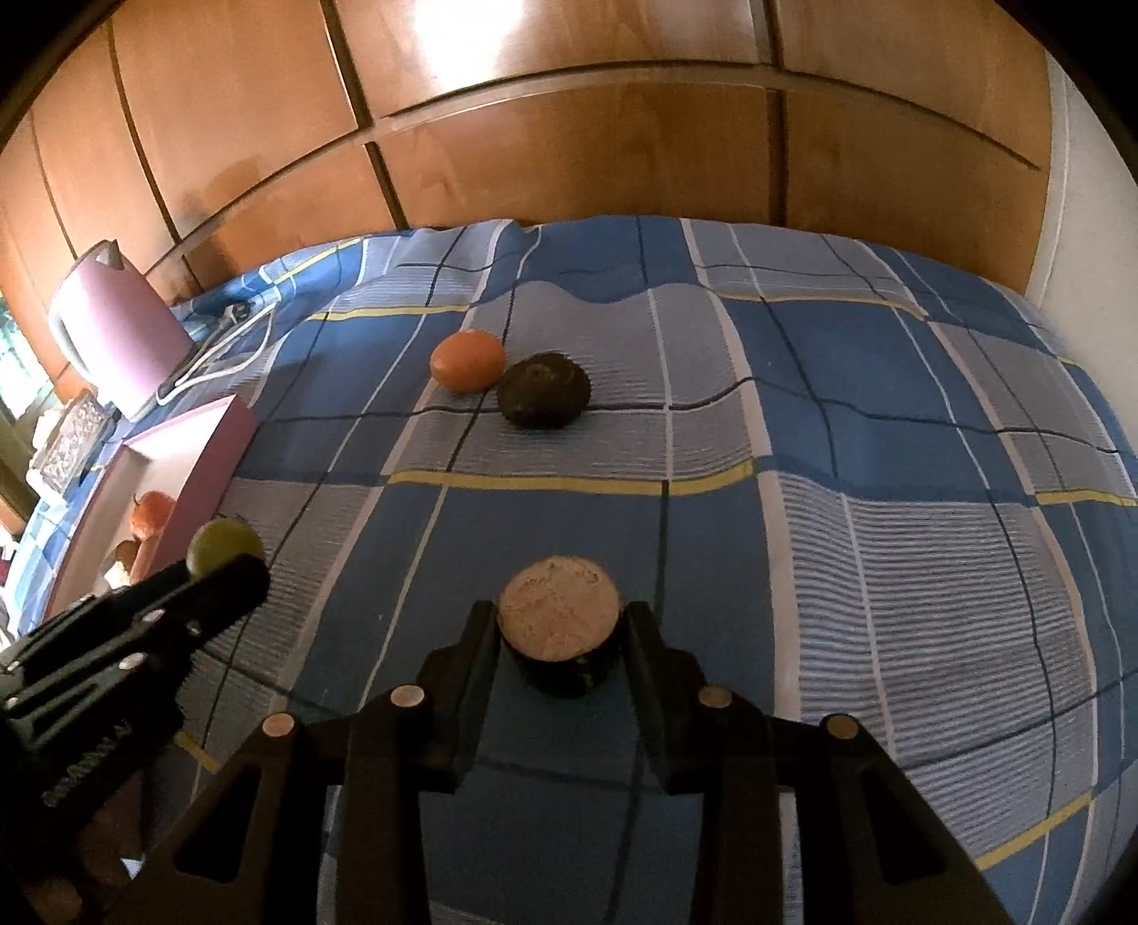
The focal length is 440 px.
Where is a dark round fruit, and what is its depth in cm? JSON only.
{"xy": [543, 390], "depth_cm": 18.6}
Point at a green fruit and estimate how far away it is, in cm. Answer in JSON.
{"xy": [219, 541], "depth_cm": 11.7}
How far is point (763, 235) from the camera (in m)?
0.29
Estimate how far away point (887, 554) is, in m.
0.13
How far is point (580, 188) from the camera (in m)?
0.34
